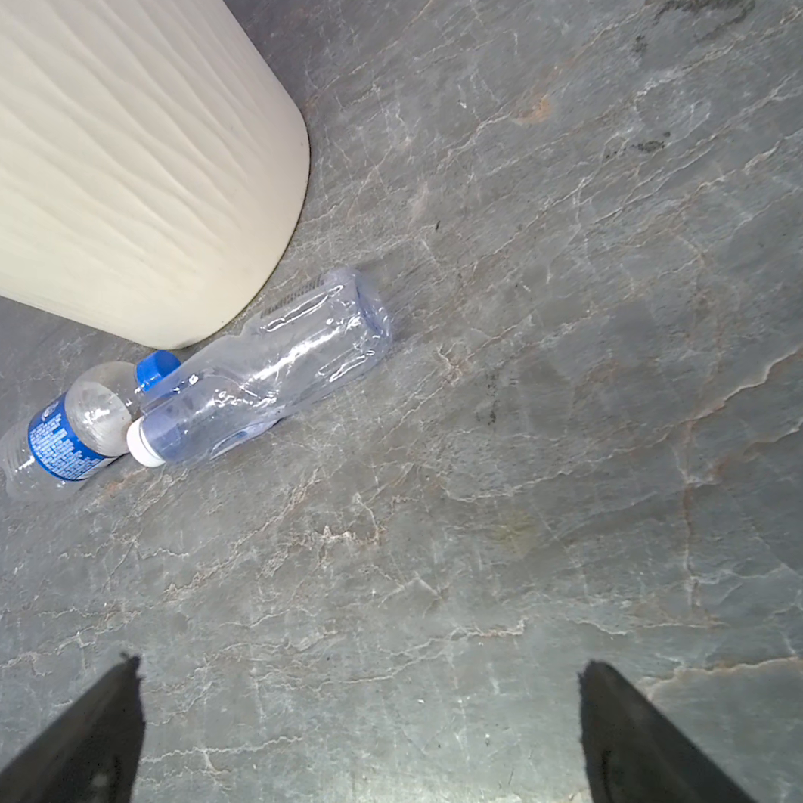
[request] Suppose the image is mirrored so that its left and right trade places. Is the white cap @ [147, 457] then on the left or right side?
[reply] Right.
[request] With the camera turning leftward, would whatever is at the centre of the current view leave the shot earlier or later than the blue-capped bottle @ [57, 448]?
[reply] Earlier.
